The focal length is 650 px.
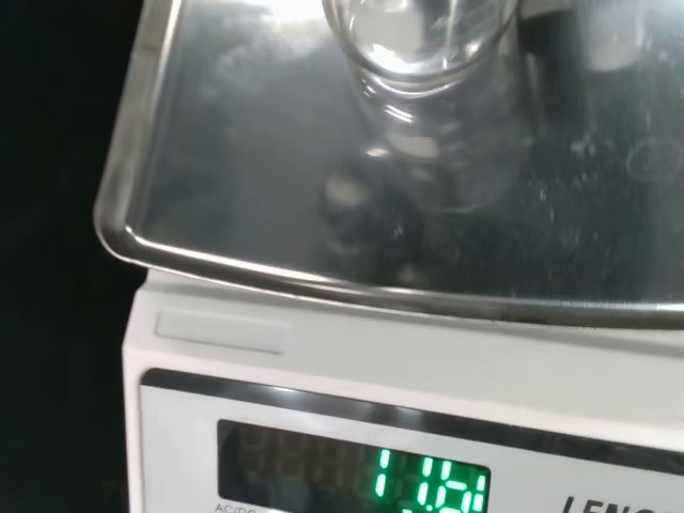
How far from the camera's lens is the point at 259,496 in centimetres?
19.4

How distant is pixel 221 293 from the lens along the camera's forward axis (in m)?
0.187

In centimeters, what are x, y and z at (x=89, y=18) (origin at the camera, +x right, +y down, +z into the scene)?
(-8.7, -8.1, 22.4)

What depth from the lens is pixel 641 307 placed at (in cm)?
14.6

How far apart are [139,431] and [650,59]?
0.570 ft

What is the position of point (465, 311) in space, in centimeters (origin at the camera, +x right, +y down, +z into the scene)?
(2.9, 1.3, 15.6)

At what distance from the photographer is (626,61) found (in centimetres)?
16.4

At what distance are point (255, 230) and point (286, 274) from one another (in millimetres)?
15

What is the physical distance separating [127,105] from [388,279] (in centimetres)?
9.1

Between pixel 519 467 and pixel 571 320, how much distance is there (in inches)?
1.80

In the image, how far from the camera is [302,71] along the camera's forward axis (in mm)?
183

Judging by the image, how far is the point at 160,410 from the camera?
7.57 inches

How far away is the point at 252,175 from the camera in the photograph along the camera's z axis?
0.177 meters

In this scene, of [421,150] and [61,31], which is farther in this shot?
[61,31]

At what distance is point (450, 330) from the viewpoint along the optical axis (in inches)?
6.78

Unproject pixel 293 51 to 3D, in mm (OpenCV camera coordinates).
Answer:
(-15, -58, 185)

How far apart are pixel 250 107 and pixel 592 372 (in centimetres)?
11.5

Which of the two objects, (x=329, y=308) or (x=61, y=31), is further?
(x=61, y=31)

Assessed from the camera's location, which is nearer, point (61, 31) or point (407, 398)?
point (407, 398)

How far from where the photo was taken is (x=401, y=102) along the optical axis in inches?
6.85

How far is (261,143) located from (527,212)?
0.073 m
